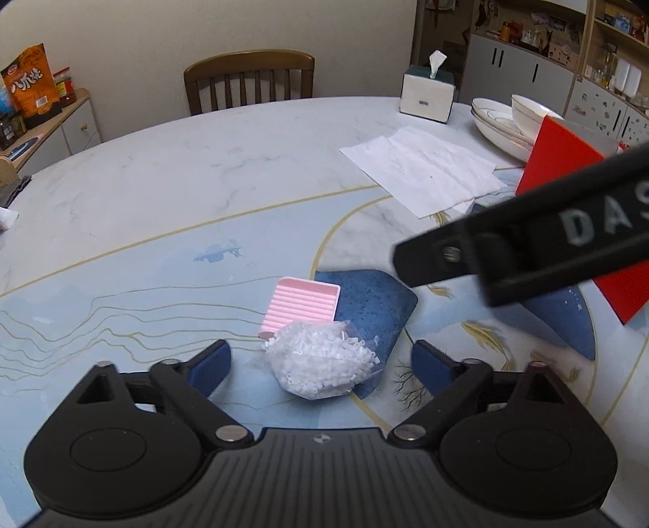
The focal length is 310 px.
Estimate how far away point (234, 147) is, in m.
0.348
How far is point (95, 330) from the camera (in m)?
0.171
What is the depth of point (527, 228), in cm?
6.3
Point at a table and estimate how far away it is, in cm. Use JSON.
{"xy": [162, 182], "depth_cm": 29.4}
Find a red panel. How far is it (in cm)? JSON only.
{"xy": [568, 162], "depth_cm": 22.2}
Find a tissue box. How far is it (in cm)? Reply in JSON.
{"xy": [426, 95], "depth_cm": 42.3}
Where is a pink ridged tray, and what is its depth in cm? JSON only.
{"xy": [302, 303], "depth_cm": 19.4}
